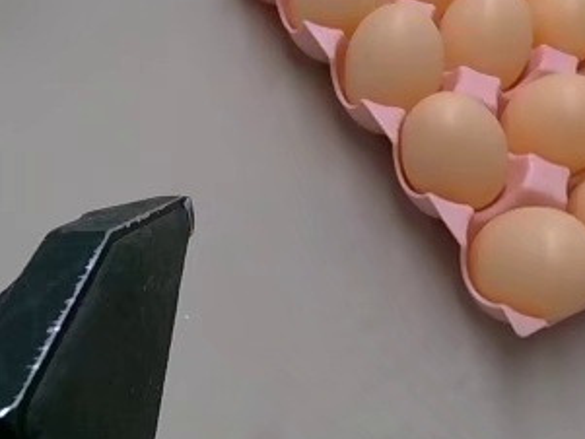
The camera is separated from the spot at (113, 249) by 7.7 cm.
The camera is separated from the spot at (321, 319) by 26.1 cm.
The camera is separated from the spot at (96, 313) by 7.1 cm.
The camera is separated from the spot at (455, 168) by 26.0 cm.
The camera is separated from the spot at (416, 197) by 26.7 cm.
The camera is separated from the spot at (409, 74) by 28.2 cm.
